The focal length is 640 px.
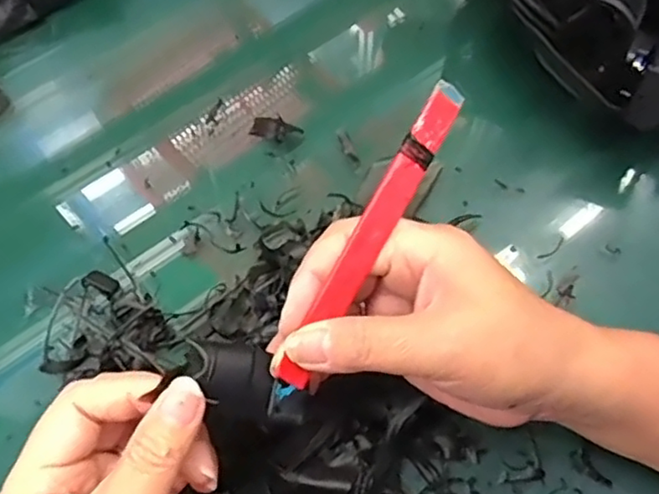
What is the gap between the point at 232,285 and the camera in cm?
37.5

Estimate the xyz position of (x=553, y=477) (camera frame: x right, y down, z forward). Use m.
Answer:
(0.119, 0.122, 0.336)

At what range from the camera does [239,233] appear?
398mm

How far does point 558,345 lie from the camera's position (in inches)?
10.06

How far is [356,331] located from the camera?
0.816ft

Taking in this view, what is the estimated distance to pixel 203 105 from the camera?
34.31 inches

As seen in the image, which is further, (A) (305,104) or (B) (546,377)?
(A) (305,104)

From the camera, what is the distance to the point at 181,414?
239 millimetres

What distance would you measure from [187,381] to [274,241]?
0.162 metres

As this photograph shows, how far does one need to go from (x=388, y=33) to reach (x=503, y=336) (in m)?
0.946

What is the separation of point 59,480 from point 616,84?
1.187 feet

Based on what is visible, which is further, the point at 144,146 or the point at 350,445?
the point at 144,146

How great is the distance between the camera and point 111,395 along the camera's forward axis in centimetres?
25.0

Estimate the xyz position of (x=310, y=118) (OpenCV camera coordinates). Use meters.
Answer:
(-0.024, -0.163, 0.822)

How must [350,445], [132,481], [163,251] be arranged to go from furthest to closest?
[163,251], [350,445], [132,481]

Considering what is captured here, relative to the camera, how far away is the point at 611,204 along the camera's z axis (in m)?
0.467

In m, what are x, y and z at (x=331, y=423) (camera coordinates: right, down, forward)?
(0.001, 0.092, 0.337)

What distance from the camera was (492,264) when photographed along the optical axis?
0.867 feet

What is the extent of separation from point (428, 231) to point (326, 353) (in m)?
0.064

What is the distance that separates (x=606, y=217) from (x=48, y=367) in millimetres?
347

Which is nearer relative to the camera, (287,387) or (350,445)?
(287,387)

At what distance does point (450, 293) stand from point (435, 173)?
172 mm

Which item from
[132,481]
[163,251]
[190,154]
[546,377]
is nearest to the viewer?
[132,481]
